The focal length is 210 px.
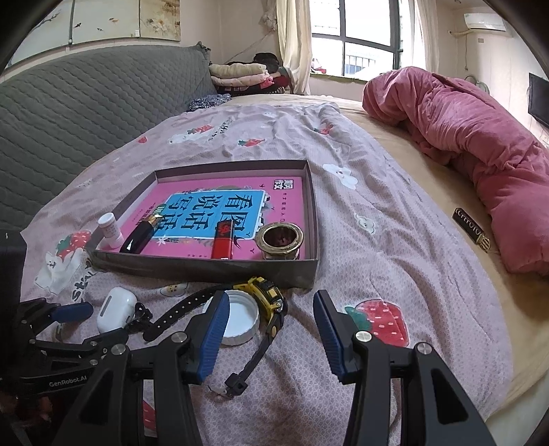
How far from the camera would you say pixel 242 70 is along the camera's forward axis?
1.550 metres

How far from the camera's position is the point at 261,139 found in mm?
558

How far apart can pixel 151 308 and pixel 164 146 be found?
0.567m

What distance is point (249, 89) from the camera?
1656 millimetres

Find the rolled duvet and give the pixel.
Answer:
(477, 150)

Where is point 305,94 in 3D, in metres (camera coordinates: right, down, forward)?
(0.371, -1.542, 2.202)

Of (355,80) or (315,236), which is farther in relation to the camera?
(355,80)

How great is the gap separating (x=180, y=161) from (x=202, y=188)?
19.7cm

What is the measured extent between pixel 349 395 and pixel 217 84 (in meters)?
2.147

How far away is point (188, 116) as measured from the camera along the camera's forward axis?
34.16 inches

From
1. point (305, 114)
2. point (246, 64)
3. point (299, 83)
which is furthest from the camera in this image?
point (299, 83)

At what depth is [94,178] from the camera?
0.454 meters

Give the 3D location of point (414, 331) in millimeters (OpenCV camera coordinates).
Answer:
(134, 100, 151)

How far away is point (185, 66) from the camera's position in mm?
1154

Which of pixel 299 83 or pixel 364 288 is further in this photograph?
pixel 299 83

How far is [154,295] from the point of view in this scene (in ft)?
0.632

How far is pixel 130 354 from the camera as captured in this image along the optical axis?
0.058 meters

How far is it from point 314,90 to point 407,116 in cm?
223.2
